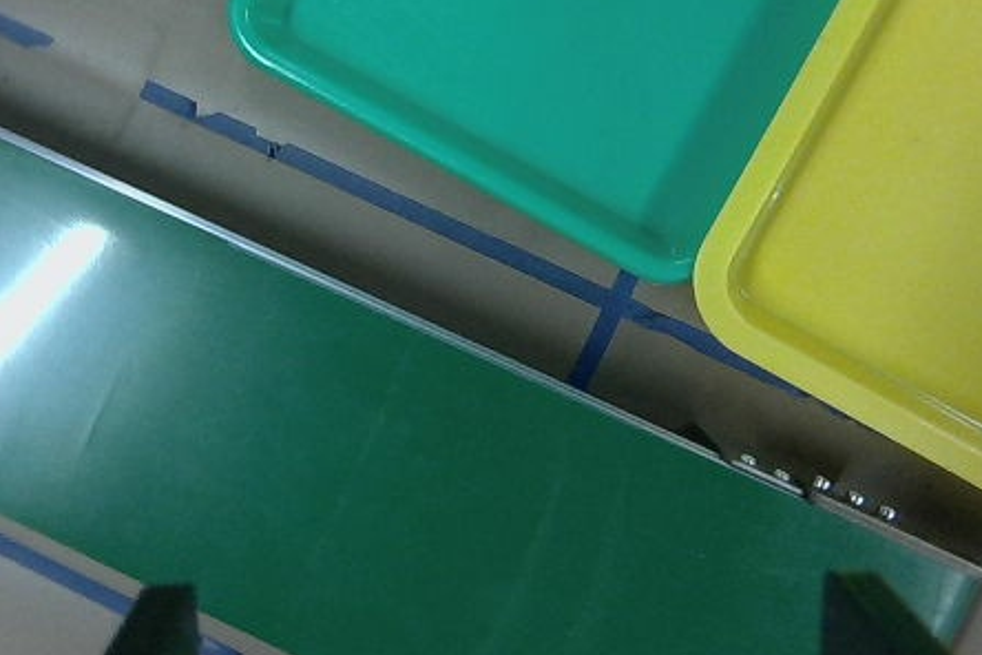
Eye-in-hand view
[request] How far left or right of the fingertips is the yellow tray at [916, 253] (millimeters)? Roughly is fine.
[reply] right 211
[request] camera to the yellow tray at [916, 253] distance pls
(in millimeters) Roughly is fine.
[reply] 470
